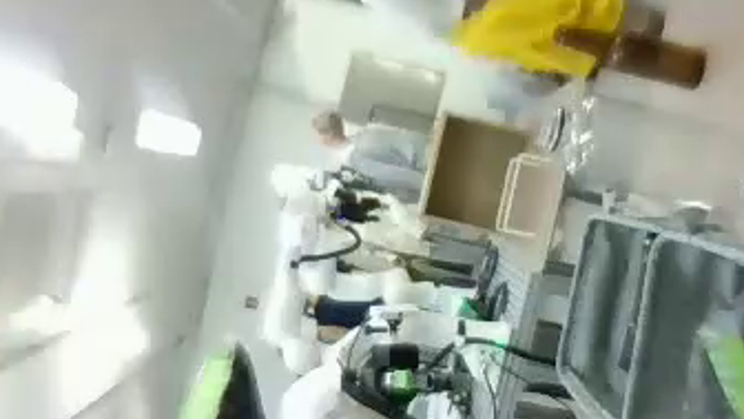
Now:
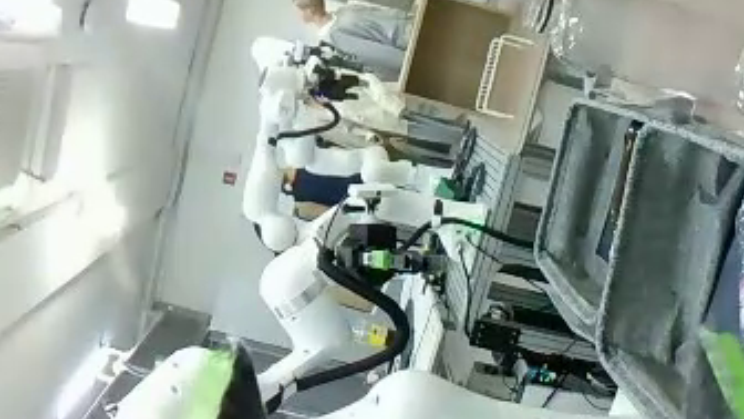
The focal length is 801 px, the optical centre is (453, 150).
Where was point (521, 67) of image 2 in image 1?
[540, 185]
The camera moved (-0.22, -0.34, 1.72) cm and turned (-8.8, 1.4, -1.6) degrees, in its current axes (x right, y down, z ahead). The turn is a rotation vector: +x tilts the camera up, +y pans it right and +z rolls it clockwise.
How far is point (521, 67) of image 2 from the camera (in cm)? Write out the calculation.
Same point in image 1: (540, 185)
Lens distortion: small
With the camera's turn undone = (540, 185) rotated by (8.8, -1.4, 1.6) degrees = (521, 64)
Shift in y = 64 − 67 = -3 px, too small to triangulate
Depth by eye ≈ 239.1 cm
